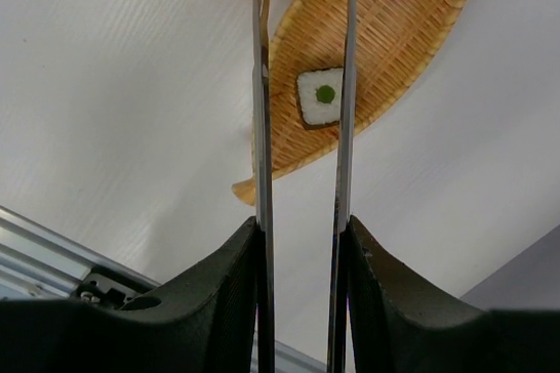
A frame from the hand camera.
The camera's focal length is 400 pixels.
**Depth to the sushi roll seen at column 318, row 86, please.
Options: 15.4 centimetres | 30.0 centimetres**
30.0 centimetres

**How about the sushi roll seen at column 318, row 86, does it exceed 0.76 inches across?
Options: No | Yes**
Yes

